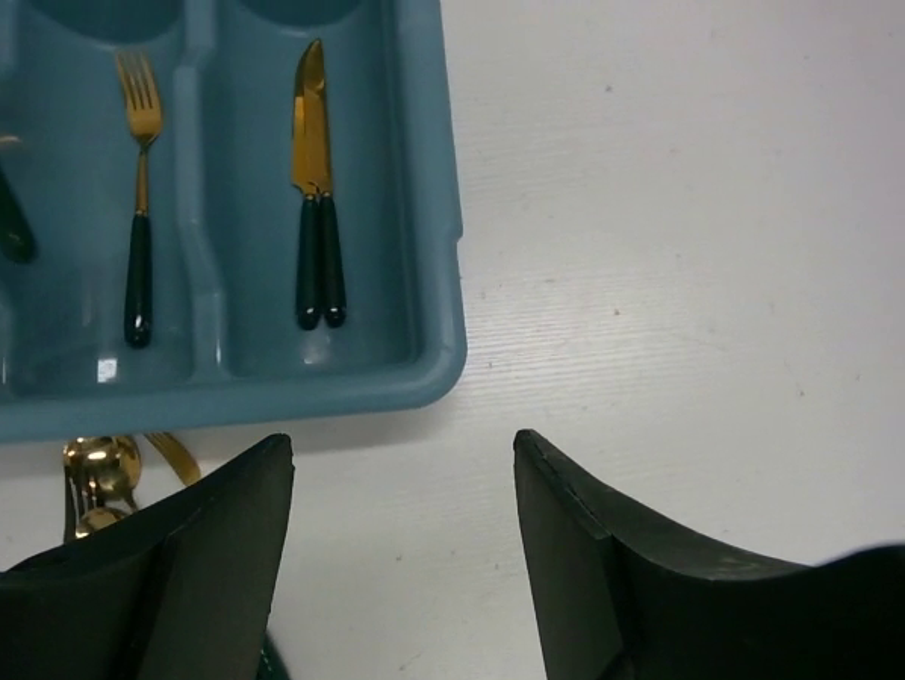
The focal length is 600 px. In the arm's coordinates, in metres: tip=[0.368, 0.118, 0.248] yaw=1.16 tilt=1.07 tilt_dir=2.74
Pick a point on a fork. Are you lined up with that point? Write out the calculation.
Fork: at (143, 105)
Where the gripper would land if lowered vertically: (425, 469)
Offset right in the picture ≈ -0.180 m
Offset up in the picture ≈ 0.233 m
Picture right, in the arm's axes = (cos(yaw), sin(yaw)) = (cos(1.16), sin(1.16)) = (0.399, 0.917)
Picture up, in the arm's axes = (-sin(yaw), cos(yaw)) = (-0.917, 0.399)
Move = offset right × picture right + offset up × picture up = -0.180 × (0.399, 0.917) + 0.233 × (-0.917, 0.399) = (-0.285, -0.072) m
Goal = tip + move = (0.368, 0.118) + (-0.285, -0.072) = (0.083, 0.046) m
Length of the move = √((-0.285)² + (-0.072)²) = 0.294 m
Lined up (within 0.02 m)? 0.294 ≥ 0.02, so no
